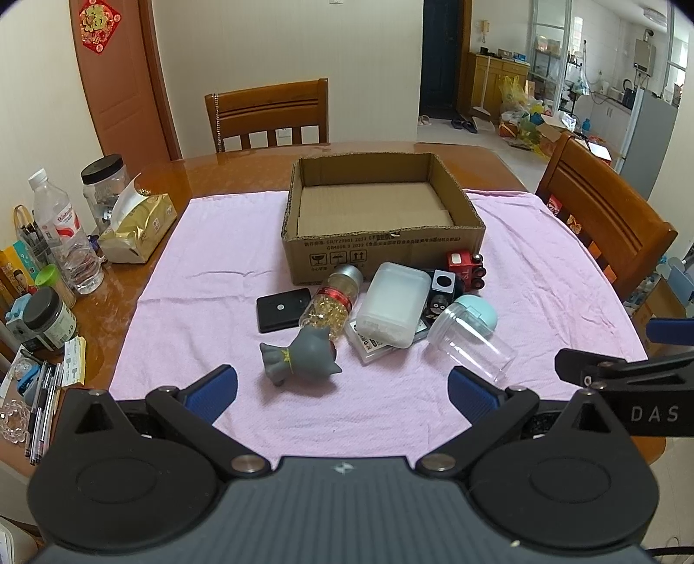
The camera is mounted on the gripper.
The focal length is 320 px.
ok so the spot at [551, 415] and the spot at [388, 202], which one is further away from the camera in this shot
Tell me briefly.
My answer is the spot at [388, 202].
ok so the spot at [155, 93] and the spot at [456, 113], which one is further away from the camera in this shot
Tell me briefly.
My answer is the spot at [456, 113].
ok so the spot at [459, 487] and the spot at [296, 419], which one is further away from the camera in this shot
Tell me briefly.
My answer is the spot at [296, 419].
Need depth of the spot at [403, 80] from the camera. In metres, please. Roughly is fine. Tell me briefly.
I'd say 1.80m.
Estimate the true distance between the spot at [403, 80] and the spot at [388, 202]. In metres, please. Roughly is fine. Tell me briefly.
About 1.82m, straight-line.
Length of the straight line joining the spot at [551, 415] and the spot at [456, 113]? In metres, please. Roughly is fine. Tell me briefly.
My estimate is 4.23m.
